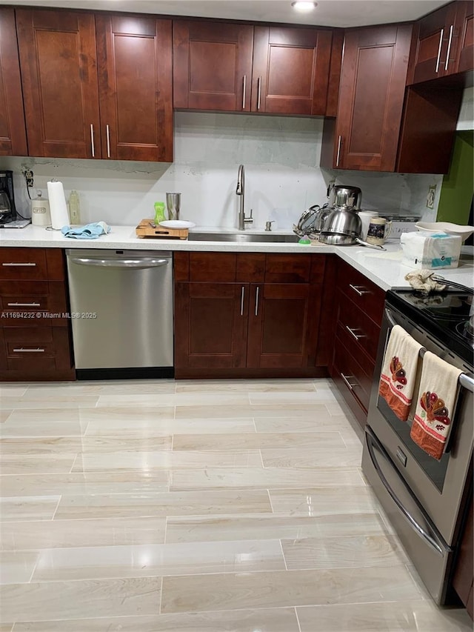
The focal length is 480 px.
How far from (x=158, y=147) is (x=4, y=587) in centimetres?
244

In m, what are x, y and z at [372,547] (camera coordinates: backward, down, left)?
(-1.91, 0.91, -0.53)

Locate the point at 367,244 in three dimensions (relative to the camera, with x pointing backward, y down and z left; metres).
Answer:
(-2.96, -0.44, -0.80)

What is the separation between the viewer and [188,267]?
2.96m

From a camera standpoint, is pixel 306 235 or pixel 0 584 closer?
pixel 0 584

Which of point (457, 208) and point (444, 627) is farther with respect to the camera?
point (457, 208)

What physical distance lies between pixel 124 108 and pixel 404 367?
2268mm

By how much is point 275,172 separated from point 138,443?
2.08 m

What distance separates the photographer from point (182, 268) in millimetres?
2955

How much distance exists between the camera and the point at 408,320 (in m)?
1.90

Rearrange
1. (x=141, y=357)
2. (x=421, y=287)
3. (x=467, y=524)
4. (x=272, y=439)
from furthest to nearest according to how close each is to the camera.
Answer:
(x=141, y=357) > (x=272, y=439) > (x=421, y=287) > (x=467, y=524)

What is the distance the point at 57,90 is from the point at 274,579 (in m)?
2.83

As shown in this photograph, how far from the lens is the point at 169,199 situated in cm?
330

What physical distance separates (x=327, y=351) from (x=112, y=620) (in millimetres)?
2069

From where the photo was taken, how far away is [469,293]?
208 centimetres

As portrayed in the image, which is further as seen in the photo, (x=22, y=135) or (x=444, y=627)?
(x=22, y=135)

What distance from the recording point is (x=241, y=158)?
3395 millimetres

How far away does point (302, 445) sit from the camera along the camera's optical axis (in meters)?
2.55

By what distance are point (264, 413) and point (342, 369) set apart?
1.82 feet

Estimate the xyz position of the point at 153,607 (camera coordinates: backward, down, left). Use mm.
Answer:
(-1632, 983, 281)

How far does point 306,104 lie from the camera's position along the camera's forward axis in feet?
9.96

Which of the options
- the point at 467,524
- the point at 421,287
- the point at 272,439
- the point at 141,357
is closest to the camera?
the point at 467,524

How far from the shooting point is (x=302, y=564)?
182 cm
